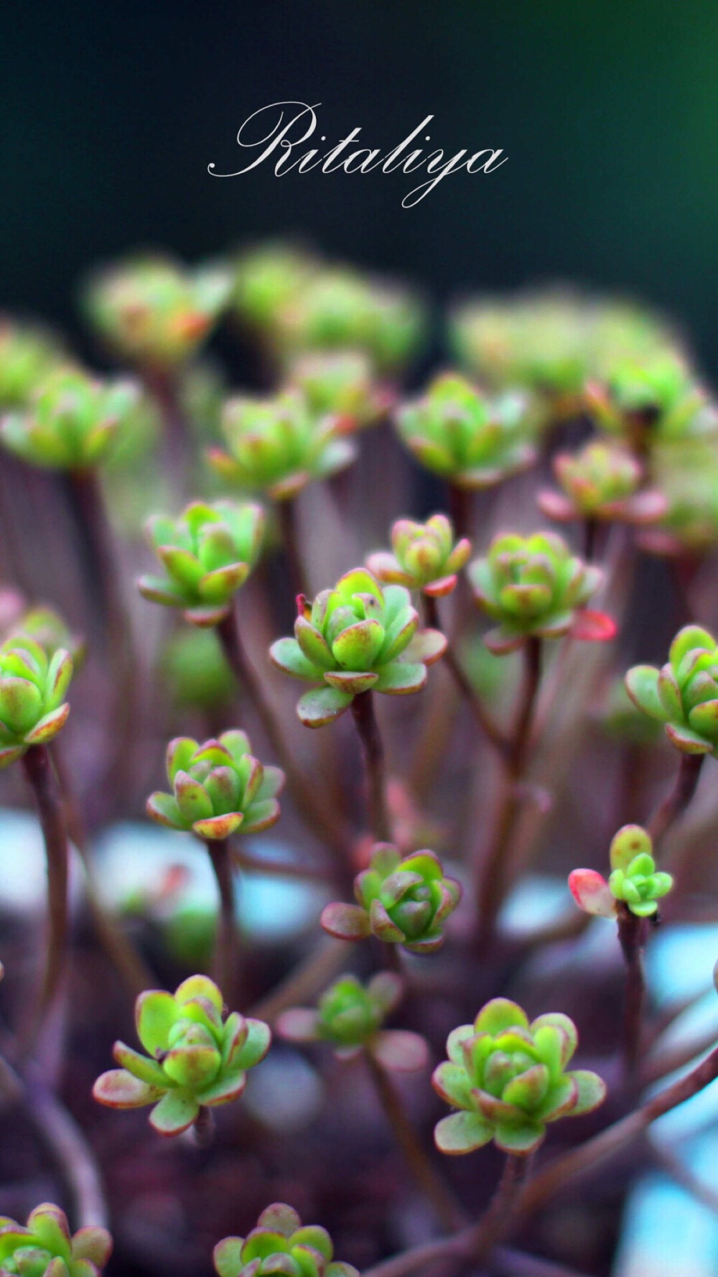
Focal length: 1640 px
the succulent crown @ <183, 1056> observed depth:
7.2 inches
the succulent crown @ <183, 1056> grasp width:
0.7 inches
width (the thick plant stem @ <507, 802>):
0.1 inches
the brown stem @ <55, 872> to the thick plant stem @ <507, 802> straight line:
2.6 inches
